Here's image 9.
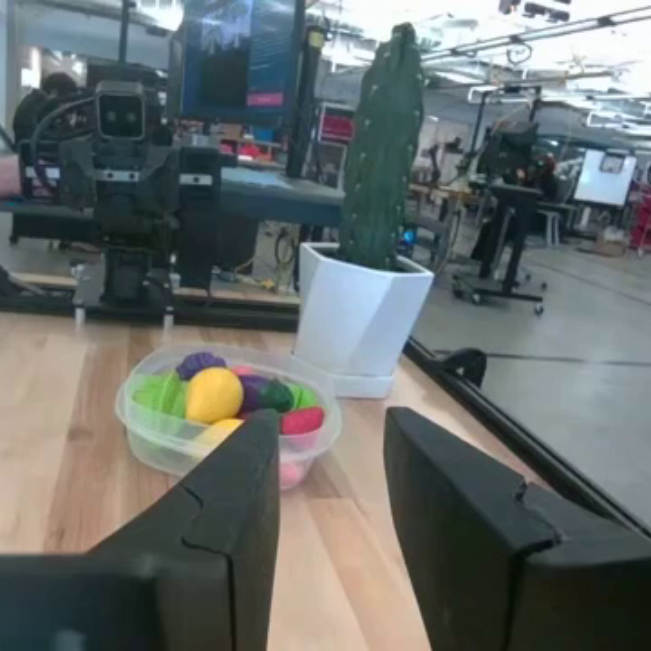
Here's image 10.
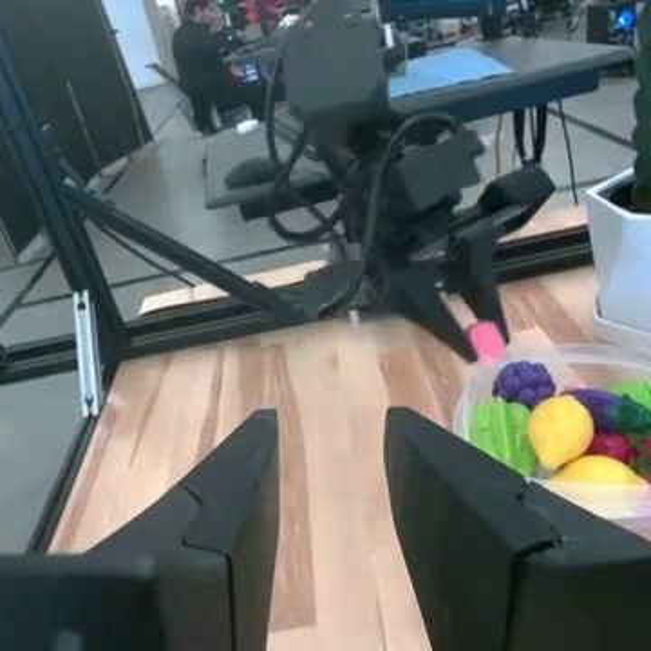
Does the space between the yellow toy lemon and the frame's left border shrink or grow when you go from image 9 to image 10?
grow

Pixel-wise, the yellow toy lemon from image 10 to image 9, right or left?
left

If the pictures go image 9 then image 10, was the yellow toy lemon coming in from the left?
yes

